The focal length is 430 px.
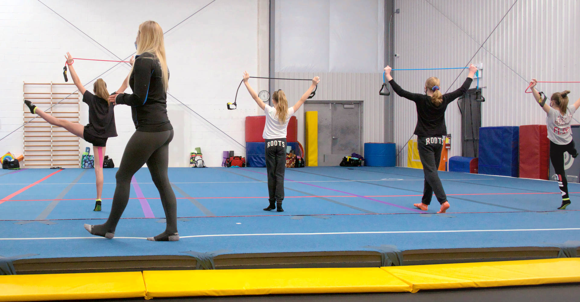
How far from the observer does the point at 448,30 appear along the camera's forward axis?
469 inches

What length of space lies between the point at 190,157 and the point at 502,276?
39.8 ft

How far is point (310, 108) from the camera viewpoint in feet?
49.1

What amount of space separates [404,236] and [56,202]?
4.36m

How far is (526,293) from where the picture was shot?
2.35 metres

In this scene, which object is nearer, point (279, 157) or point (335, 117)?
point (279, 157)

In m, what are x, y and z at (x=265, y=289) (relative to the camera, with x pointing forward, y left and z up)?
(2.19, 0.12, -0.71)

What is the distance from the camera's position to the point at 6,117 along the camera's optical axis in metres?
12.5

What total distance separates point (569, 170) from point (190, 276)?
8.46 metres

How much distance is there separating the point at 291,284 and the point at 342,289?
0.26m

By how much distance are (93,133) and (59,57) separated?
9932 millimetres

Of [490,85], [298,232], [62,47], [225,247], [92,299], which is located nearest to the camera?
[92,299]

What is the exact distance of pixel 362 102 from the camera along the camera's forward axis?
600 inches

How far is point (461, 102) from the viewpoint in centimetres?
1164

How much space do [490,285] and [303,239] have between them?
133 centimetres

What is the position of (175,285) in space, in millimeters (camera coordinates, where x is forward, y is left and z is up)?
(2178, 589, -689)

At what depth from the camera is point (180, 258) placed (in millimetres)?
2549

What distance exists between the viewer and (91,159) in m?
12.8

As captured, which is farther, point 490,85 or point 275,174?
point 490,85

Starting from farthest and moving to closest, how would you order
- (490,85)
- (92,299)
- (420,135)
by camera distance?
(490,85) → (420,135) → (92,299)

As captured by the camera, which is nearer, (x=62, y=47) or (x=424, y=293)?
(x=424, y=293)

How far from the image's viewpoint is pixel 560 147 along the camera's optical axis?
504 cm

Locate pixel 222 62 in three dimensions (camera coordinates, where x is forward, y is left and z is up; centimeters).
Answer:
(1400, 221, 293)
